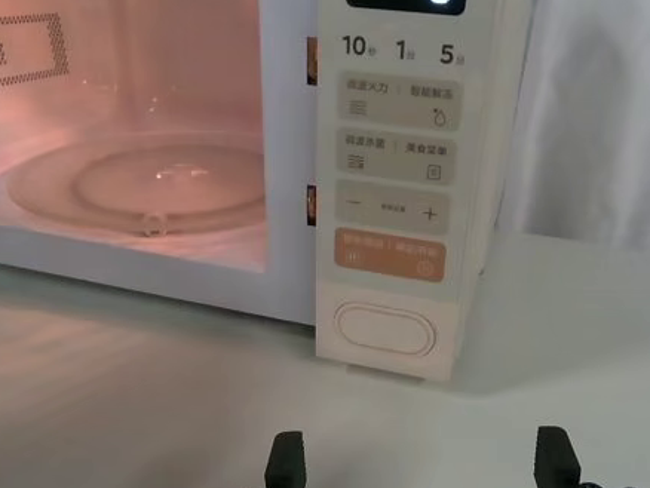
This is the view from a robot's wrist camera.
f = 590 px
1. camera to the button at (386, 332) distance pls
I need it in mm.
It's 327 mm away.
